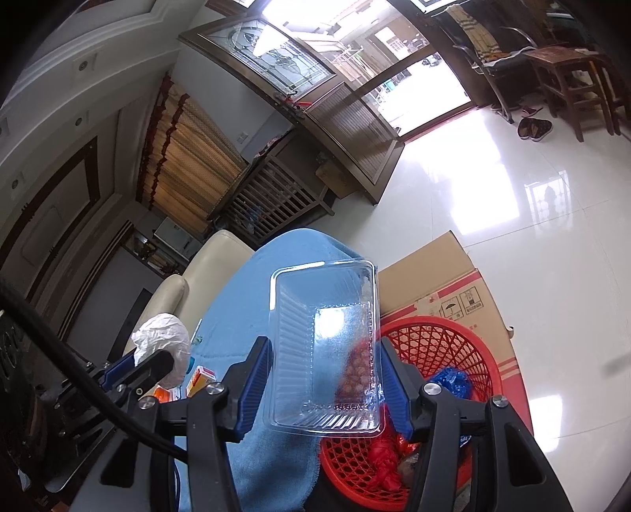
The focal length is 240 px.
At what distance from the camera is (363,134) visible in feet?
5.629

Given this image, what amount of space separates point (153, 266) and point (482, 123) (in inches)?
216.61

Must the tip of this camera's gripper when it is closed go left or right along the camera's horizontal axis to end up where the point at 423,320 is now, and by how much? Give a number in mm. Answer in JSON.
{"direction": "right", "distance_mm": 131}

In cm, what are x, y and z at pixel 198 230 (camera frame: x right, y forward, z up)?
(-233.7, 420.3, 91.6)

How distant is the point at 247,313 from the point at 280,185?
1831mm

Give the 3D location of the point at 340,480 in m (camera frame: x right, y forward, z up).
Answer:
(0.024, 0.207, -0.234)

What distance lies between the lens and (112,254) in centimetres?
346.4

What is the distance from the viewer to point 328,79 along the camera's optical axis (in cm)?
150.8

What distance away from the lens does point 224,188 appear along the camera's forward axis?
3206mm

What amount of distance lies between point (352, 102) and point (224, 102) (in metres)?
1.516

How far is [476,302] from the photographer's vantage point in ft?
1.194

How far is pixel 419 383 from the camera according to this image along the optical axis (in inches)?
3.14

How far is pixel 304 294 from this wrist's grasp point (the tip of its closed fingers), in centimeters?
2.9

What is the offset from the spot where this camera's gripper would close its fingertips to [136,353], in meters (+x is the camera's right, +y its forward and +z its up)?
(-0.136, 0.006, -0.020)

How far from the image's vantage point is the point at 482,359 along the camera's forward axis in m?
0.201

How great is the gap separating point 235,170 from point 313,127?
1.871 meters

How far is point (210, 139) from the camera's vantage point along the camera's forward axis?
2.507 metres

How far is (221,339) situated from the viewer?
638 millimetres

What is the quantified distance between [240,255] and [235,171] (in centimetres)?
226.8

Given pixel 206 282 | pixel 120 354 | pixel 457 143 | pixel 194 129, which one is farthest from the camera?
pixel 120 354

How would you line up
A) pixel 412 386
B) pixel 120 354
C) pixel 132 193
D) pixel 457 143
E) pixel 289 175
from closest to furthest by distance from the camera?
pixel 412 386 < pixel 457 143 < pixel 289 175 < pixel 120 354 < pixel 132 193

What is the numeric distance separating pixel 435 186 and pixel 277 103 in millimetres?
1163

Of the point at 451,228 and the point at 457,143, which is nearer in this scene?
the point at 451,228

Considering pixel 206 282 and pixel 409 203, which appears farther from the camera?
pixel 409 203

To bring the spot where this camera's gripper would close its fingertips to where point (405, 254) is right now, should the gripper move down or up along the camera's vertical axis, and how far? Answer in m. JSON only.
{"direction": "up", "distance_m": 0.161}

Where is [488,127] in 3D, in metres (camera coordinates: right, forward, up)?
(1.270, 1.217, 1.132)

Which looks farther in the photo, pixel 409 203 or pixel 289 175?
pixel 289 175
